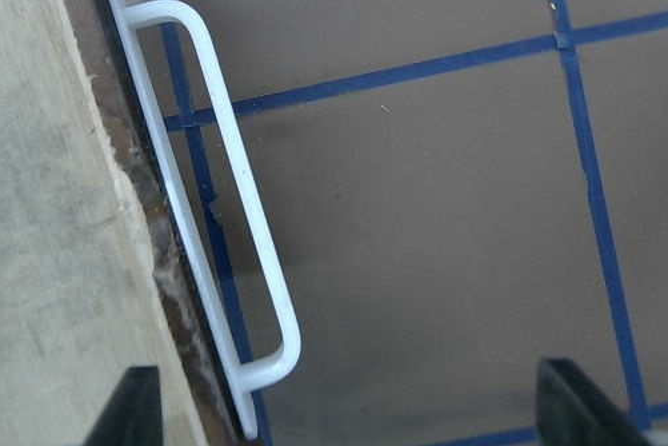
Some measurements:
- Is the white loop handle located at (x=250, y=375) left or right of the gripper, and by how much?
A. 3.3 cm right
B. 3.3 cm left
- B
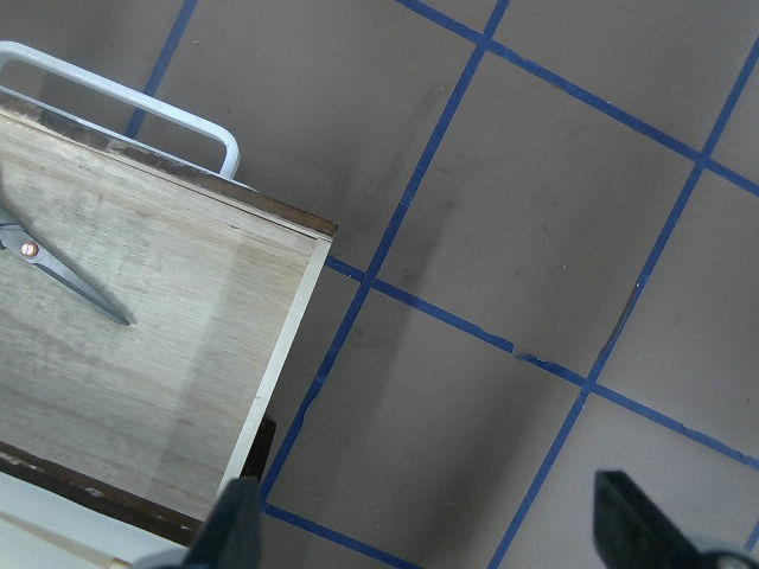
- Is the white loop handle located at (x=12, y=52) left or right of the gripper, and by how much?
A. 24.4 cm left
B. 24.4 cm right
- A
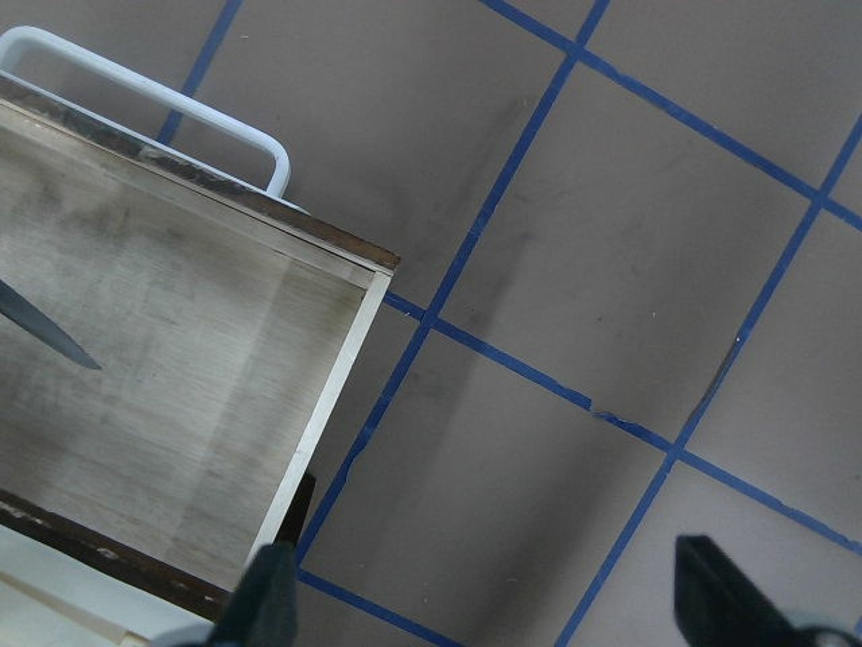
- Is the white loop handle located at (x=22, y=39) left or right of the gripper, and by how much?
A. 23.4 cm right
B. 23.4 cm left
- B
